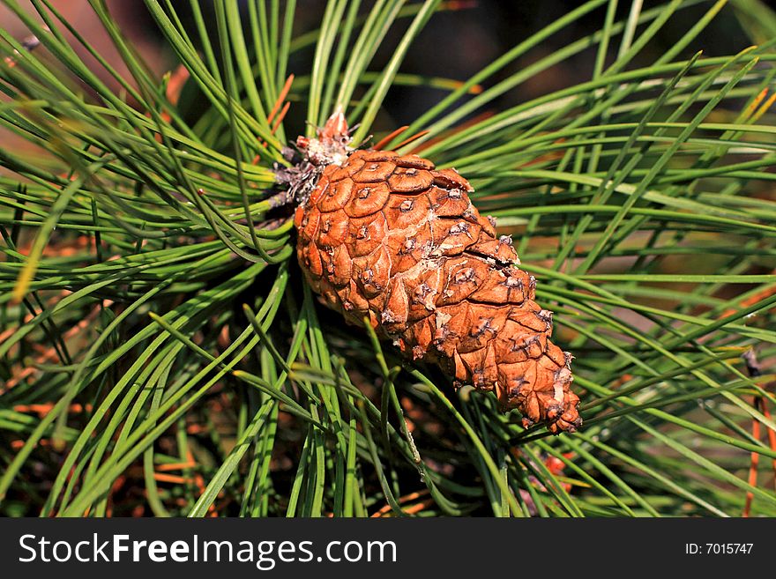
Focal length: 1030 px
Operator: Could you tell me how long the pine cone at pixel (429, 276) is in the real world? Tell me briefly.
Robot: Roughly 7 cm.
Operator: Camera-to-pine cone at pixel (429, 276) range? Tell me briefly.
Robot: Close to 19 cm.
